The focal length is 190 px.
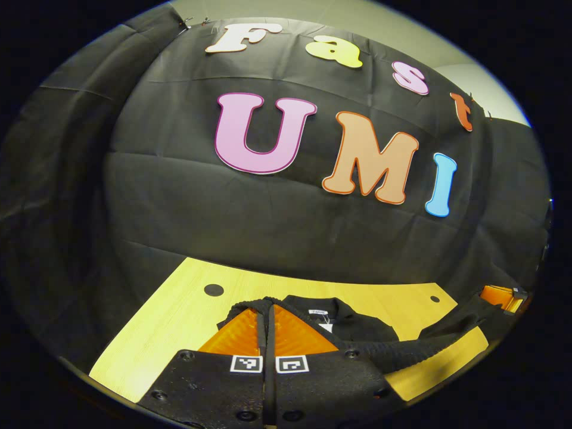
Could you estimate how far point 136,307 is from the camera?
0.583 metres

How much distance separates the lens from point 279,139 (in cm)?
50.1

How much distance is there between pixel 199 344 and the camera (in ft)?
0.780

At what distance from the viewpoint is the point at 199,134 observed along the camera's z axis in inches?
18.90

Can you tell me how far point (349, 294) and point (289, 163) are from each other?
493 millimetres

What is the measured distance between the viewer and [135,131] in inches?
17.40

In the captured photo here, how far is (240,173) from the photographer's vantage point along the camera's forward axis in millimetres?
515

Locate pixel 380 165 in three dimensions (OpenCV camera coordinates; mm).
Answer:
(303, -174, 530)

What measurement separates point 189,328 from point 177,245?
365mm

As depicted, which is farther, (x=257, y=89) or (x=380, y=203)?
(x=380, y=203)

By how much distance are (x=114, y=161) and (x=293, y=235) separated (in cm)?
72.8

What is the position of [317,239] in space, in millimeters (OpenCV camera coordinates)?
(103, 92, 594)

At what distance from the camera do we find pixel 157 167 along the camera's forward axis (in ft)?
1.586

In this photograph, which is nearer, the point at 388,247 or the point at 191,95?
the point at 191,95

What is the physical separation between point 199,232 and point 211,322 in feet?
1.092

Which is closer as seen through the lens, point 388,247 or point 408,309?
point 408,309

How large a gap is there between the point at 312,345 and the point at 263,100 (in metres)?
0.613

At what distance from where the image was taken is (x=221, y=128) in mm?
482

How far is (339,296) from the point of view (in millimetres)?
511

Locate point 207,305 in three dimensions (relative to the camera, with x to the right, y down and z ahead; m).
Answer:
(-0.174, 0.237, 0.354)

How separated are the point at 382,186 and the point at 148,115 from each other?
33.24 inches
